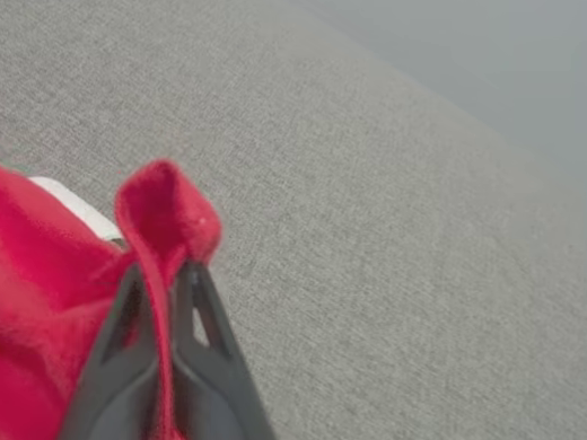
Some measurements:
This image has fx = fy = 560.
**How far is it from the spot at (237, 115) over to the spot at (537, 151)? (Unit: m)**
0.493 metres

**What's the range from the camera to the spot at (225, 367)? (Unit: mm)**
73 millimetres

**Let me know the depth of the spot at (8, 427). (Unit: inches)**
3.9 inches

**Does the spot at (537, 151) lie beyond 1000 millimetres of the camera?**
nope

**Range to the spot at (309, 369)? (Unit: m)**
0.163 metres

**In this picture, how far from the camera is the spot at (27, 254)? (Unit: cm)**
11.2 centimetres

